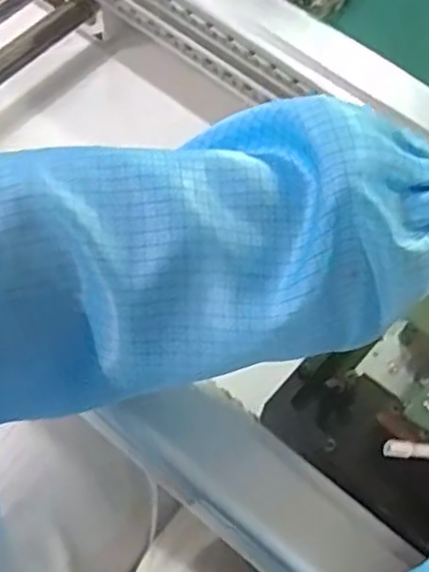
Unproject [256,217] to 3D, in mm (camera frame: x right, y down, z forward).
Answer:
(16, -25, 260)

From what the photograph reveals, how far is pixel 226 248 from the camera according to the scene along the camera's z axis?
0.253 meters

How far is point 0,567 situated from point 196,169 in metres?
0.358

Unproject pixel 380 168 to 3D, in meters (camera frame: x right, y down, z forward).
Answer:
(0.060, -0.042, 0.251)

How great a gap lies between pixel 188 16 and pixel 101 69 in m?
0.143

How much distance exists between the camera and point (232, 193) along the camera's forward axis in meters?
0.262

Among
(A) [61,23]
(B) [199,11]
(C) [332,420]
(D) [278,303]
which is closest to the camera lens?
(D) [278,303]

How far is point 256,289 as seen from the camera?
0.841 ft

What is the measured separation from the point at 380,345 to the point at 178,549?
26.2cm

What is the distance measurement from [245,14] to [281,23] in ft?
0.083

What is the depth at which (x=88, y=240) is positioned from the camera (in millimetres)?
248

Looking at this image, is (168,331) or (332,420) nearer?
(168,331)

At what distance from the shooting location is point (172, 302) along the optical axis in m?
0.257

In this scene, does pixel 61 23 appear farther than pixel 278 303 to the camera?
Yes

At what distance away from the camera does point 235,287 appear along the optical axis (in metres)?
0.254

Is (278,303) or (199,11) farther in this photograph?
(199,11)

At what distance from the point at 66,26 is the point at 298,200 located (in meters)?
0.419

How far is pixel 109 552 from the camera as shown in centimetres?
51.5

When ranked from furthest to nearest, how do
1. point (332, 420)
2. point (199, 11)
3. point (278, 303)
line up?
point (199, 11) > point (332, 420) > point (278, 303)

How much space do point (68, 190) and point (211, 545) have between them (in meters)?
0.354

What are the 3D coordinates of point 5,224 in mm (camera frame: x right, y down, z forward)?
(-76, -21, 247)

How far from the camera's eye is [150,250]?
252 mm

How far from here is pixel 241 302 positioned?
254mm
